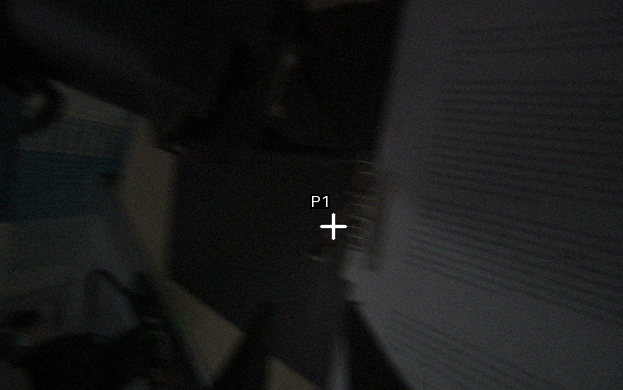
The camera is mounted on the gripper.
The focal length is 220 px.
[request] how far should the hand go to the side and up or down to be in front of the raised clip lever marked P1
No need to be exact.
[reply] Move 2 centimeters to the right and 0 centimeters up.
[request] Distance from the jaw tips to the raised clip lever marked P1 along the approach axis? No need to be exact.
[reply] Approx. 6 centimeters.
